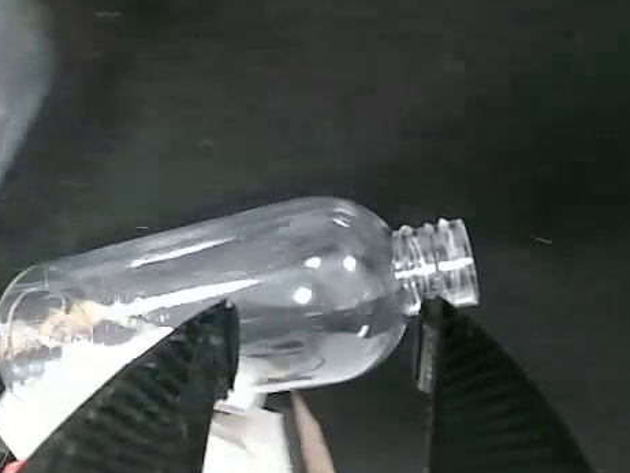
<question>I need to know which is nearer the camera, the point at column 159, row 245 or the point at column 625, row 174.</question>
<answer>the point at column 625, row 174</answer>
<question>Q: distance between the point at column 43, row 52 and the point at column 159, row 245?</question>
<answer>about 51mm</answer>
<question>Compute the depth of the point at column 43, row 52 in camera coordinates.</question>
<answer>about 123mm</answer>
<question>Depth check: which is nearer the camera, the point at column 387, row 414 or the point at column 358, row 15?</question>
<answer>the point at column 358, row 15</answer>
<question>What's the range from the camera to the point at column 463, row 196?</question>
<answer>about 131mm</answer>
<question>How far back from the lens is the point at column 172, row 144?</question>
<answer>about 133mm</answer>
<question>dist the point at column 387, row 414 to the point at column 172, row 144?</question>
<answer>about 108mm</answer>
